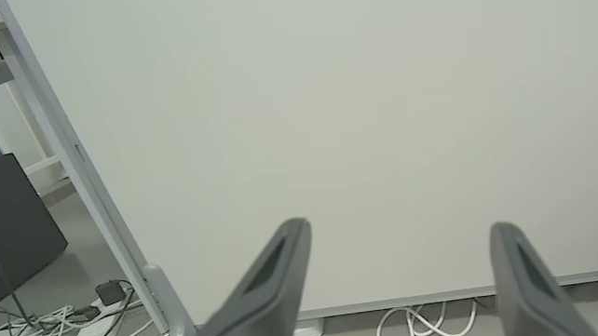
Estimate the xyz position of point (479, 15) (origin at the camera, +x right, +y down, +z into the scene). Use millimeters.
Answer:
(245, -213, 614)

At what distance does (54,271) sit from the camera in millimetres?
2109

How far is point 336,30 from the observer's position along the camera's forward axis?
2.273 ft

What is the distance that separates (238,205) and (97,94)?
29.8 centimetres

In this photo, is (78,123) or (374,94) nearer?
(374,94)

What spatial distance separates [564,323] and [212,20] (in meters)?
0.750

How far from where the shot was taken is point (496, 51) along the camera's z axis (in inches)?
24.49

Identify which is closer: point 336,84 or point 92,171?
point 336,84

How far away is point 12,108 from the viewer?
2938 millimetres

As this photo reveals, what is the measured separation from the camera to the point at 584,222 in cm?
66.4

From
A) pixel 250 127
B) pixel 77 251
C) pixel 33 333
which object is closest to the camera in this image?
pixel 250 127

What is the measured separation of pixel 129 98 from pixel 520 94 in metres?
0.640

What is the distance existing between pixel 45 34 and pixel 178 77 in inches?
9.28

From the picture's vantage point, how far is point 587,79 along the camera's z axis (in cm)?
59.0

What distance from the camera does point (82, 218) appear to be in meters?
2.735

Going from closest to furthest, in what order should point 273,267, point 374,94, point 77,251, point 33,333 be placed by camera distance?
point 273,267 → point 374,94 → point 33,333 → point 77,251

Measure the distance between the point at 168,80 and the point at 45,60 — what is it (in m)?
0.224

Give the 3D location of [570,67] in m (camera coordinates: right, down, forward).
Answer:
(0.377, -0.146, 0.593)

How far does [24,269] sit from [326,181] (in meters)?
1.782

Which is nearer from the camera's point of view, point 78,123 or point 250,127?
point 250,127

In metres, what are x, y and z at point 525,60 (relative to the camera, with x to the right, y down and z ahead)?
(0.316, -0.156, 0.611)

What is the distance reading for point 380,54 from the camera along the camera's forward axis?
2.242 ft

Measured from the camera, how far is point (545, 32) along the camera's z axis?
0.590m
